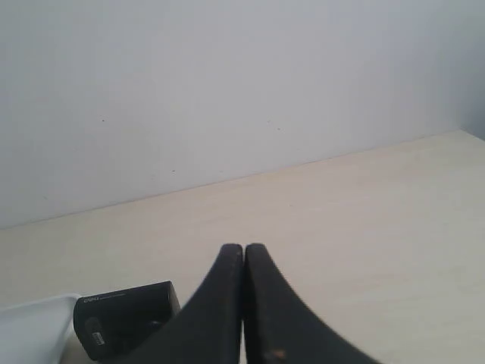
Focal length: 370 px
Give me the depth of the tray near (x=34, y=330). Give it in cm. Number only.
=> 44.4
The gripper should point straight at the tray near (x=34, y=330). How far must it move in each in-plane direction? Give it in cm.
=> left 24.3, then down 26.2
